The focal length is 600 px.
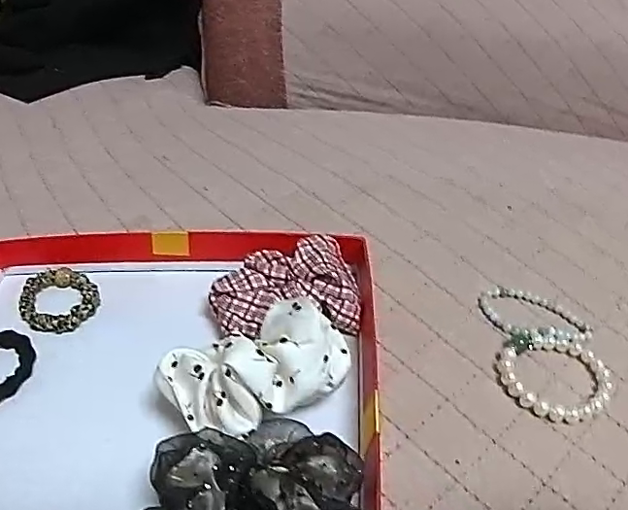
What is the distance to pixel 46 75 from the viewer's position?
65.2 cm

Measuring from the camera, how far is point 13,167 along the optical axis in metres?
0.527

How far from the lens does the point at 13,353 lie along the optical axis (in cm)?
32.5

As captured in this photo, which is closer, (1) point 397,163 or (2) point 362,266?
(2) point 362,266

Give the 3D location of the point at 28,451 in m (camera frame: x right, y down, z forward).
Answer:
(-0.148, 0.093, 0.269)

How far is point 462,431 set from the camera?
29.2 centimetres

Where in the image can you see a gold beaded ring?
(60,298)

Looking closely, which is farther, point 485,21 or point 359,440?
point 485,21

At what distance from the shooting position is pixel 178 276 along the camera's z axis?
380 mm

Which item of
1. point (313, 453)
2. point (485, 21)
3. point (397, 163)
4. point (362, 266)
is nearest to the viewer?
point (313, 453)

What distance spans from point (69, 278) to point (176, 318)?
86 millimetres

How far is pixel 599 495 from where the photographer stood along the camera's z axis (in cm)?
25.8

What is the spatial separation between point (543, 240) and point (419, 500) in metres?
0.244

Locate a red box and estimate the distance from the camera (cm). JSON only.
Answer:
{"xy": [186, 246], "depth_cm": 38.2}

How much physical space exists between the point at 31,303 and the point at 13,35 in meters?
0.507

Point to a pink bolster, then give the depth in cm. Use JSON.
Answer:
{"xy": [496, 30], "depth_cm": 58.6}

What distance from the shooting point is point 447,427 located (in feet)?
0.966

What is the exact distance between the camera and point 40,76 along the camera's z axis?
2.141 feet

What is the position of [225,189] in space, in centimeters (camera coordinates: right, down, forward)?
(-7.1, -5.4, 48.0)

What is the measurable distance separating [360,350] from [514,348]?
94mm
